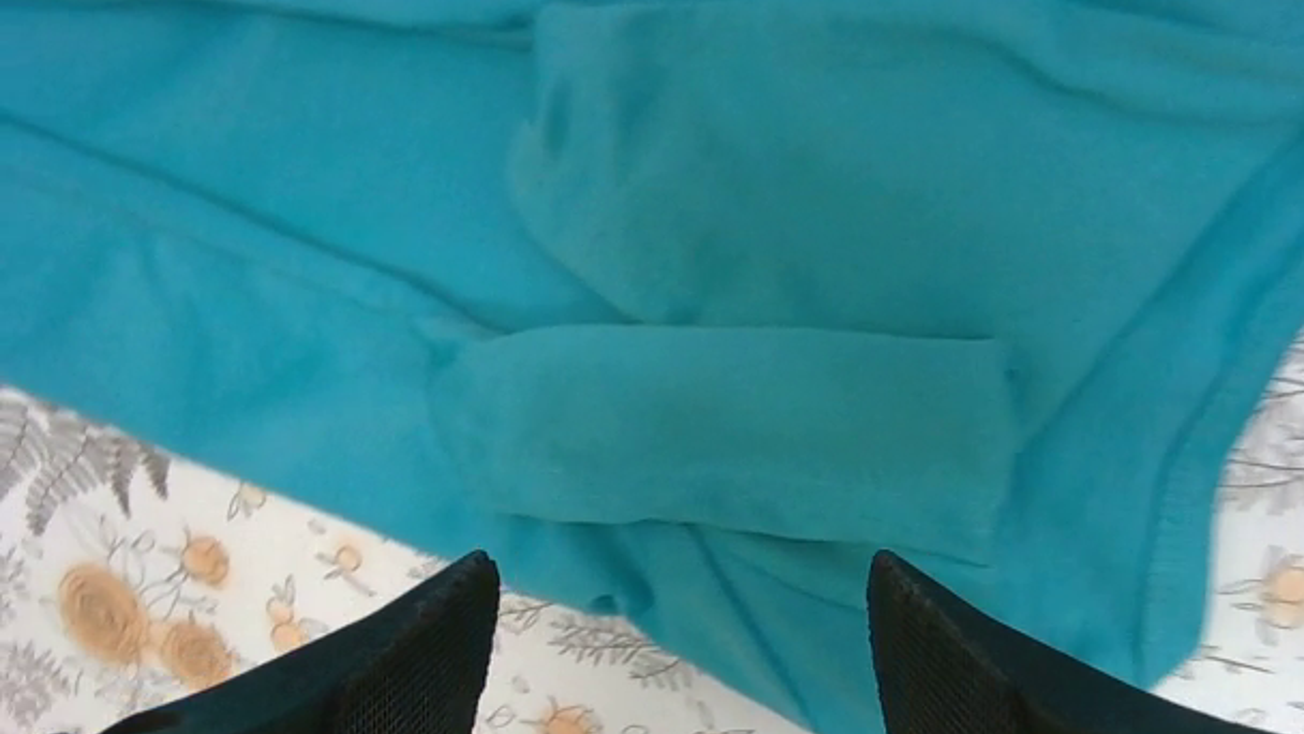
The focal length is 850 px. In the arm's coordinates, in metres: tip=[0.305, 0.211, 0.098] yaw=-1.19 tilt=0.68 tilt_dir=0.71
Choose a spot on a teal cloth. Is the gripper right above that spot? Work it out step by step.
Teal cloth: at (678, 275)
Spot straight below the gripper: (758, 468)
Gap right in the picture ~ -0.021 m
Gap up in the picture ~ 0.049 m
Picture right, in the arm's axes = (cos(yaw), sin(yaw)) = (cos(-1.19), sin(-1.19)) = (0.372, -0.928)
Picture up, in the arm's axes = (-sin(yaw), cos(yaw)) = (0.928, 0.372)
Move = gap right * picture right + gap up * picture up = -0.021 * (0.372, -0.928) + 0.049 * (0.928, 0.372) = (0.038, 0.038) m
New position = tip + move = (0.305, 0.211) + (0.038, 0.038) = (0.343, 0.249) m
Distance to move = sqrt(0.038**2 + 0.038**2) = 0.054 m
Lined up (within 0.02 m)? 0.054 >= 0.02, so no
